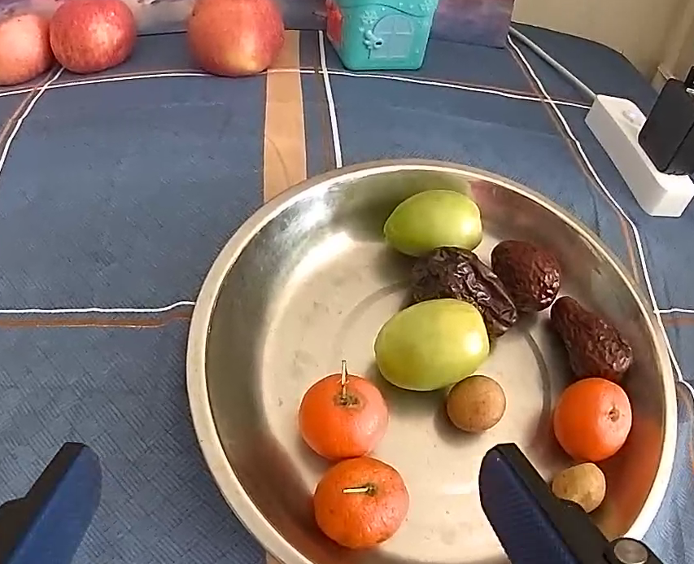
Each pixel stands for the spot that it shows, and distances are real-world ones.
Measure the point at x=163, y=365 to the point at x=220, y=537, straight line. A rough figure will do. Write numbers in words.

eight centimetres

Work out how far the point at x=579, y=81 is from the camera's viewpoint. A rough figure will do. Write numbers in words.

forty-one centimetres

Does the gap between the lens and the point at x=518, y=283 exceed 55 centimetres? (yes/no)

no

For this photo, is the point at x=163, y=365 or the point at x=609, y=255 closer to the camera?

the point at x=163, y=365

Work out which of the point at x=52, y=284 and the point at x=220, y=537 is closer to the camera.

the point at x=220, y=537

